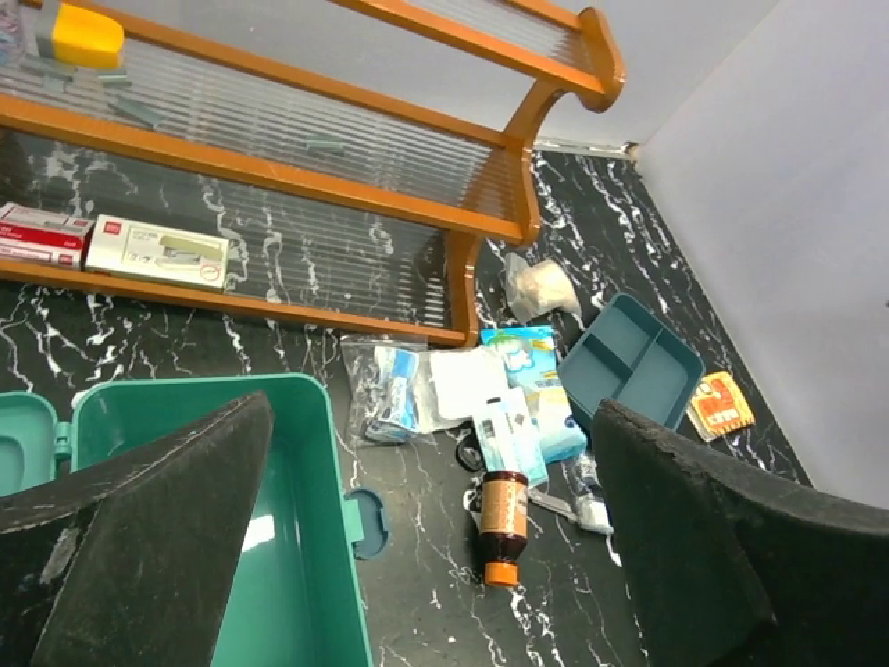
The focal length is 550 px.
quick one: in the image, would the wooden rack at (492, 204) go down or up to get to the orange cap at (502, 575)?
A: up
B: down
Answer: B
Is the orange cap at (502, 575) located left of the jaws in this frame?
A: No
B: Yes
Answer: A
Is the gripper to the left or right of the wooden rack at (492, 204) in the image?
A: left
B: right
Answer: A
